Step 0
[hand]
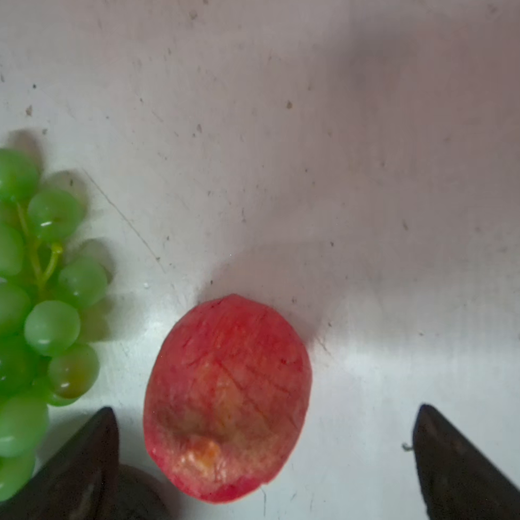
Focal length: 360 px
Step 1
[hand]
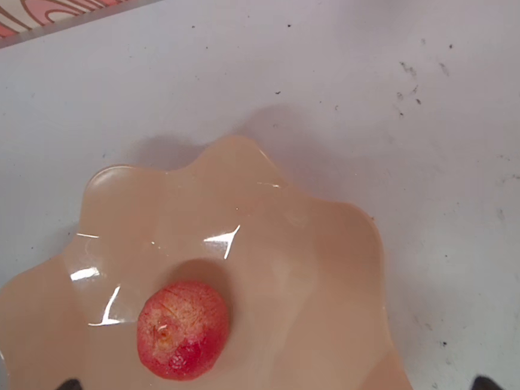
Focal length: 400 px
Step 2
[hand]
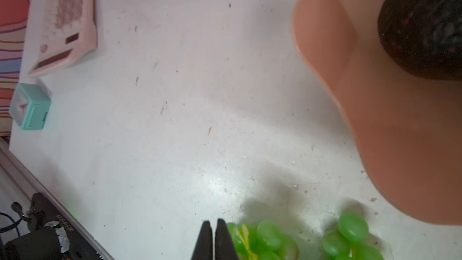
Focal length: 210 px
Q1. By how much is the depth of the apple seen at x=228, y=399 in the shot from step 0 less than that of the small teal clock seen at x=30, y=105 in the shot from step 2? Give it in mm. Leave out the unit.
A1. 241

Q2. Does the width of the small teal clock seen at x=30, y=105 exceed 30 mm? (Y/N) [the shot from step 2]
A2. Y

